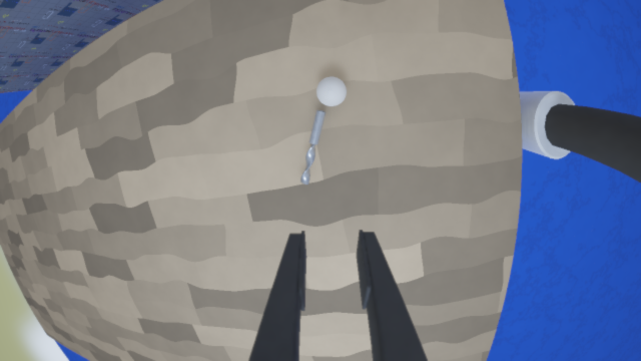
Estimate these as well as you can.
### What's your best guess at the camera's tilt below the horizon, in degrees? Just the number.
73

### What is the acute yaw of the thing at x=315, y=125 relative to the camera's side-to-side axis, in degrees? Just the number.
77

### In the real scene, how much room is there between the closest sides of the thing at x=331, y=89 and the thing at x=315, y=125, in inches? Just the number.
0.3

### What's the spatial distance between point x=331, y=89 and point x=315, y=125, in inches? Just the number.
1.9

